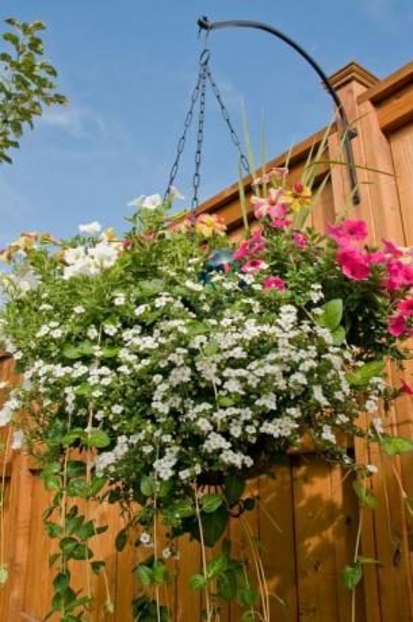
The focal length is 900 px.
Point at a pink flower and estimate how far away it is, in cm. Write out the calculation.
Position in the image: (348, 231)
Edge pixels: (328, 233), (366, 229)
Size in the image = √((366 - 328)² + (233 - 229)²) = 38 px
Physical size ≈ 6.1 cm
Distance = focal length × physical size / size in the image = 900 × 6.1 / 38 = 144.5 cm
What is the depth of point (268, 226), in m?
1.51
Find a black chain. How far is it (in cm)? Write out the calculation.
Position in the image: (201, 125)
Edge pixels: (192, 210), (209, 50)
Size in the image = √((209 - 192)² + (210 - 50)²) = 161 px
Physical size ≈ 36.4 cm
Distance = focal length × physical size / size in the image = 900 × 36.4 / 161 = 203.5 cm
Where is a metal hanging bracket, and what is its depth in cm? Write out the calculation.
Position in the image: (321, 76)
Edge pixels: (205, 15), (359, 202)
Size in the image = √((359 - 205)² + (202 - 15)²) = 242 px
Physical size ≈ 51.9 cm
Distance = focal length × physical size / size in the image = 900 × 51.9 / 242 = 193.0 cm
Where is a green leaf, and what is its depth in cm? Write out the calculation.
Position in the image: (366, 373)
Edge pixels: (348, 383), (383, 364)
Size in the image = √((383 - 348)² + (383 - 364)²) = 40 px
Physical size ≈ 6.1 cm
Distance = focal length × physical size / size in the image = 900 × 6.1 / 40 = 137.2 cm
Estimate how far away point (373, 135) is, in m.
1.83
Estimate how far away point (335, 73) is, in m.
1.95
